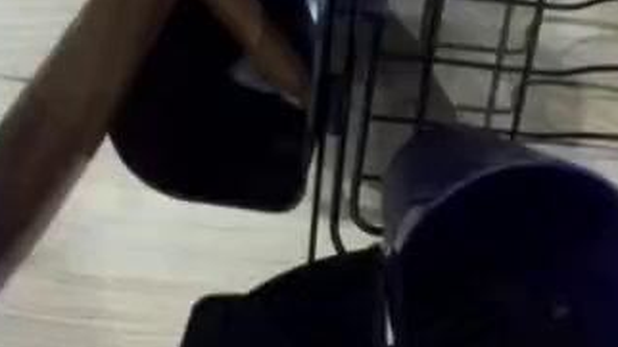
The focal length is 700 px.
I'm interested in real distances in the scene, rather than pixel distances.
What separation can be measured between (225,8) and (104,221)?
167 millimetres

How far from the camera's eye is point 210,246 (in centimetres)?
33.9

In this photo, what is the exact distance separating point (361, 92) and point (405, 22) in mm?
36

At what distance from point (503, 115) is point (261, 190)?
15.8 centimetres

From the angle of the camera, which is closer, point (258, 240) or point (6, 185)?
point (6, 185)

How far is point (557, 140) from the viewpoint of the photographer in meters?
0.320

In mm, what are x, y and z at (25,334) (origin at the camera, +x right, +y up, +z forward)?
(-138, -80, 356)

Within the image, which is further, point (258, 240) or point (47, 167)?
point (258, 240)

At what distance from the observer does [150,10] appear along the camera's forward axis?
0.140m

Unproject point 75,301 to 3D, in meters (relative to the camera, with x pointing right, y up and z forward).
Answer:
(-0.112, -0.063, 0.350)

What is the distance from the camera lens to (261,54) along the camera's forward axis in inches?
8.87

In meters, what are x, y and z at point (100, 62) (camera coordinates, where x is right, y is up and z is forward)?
(-0.034, 0.018, 0.120)

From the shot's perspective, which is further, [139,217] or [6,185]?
[139,217]

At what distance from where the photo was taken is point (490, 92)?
0.313 metres

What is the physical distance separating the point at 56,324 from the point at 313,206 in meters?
0.142

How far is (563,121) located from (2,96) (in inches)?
9.78

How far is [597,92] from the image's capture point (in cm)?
31.1

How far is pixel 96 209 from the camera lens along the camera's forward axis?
1.098 feet

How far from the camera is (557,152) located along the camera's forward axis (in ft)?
1.060

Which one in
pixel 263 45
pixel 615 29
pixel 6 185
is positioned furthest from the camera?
pixel 615 29

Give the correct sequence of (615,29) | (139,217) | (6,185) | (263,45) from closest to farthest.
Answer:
(6,185)
(263,45)
(615,29)
(139,217)

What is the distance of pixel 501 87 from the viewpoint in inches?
12.28

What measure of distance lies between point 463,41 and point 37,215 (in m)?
0.237
